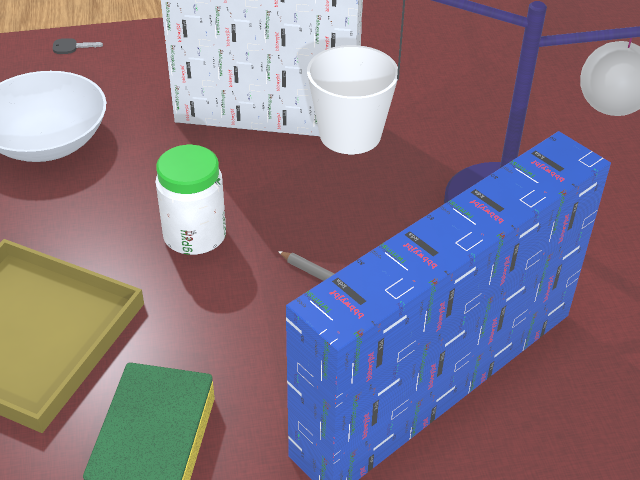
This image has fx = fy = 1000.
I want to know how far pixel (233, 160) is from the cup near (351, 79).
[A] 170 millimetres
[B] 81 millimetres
A
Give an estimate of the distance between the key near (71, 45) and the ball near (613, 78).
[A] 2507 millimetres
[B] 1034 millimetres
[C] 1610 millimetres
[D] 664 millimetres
D
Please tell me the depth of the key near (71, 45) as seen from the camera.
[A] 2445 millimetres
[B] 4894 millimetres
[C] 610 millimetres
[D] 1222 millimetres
D
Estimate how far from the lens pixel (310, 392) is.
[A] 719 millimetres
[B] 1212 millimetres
A
